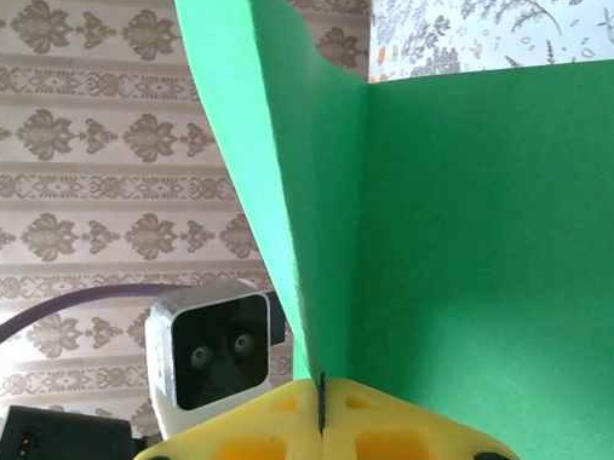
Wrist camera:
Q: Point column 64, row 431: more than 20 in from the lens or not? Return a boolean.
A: False
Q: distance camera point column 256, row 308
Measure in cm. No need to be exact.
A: Approx. 20 cm.
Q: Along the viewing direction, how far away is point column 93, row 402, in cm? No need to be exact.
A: Approx. 71 cm.
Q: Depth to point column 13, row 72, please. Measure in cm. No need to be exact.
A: Approx. 63 cm.
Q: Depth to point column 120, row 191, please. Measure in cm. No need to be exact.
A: Approx. 68 cm.
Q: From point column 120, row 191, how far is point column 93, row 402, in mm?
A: Approx. 316 mm.
